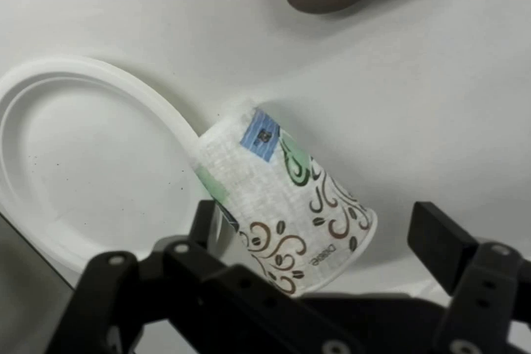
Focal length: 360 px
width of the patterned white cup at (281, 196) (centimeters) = 7
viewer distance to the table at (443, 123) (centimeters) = 23
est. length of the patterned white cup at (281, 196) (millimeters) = 114
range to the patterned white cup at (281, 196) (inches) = 8
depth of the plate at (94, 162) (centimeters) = 32
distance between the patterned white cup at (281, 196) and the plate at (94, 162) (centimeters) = 20
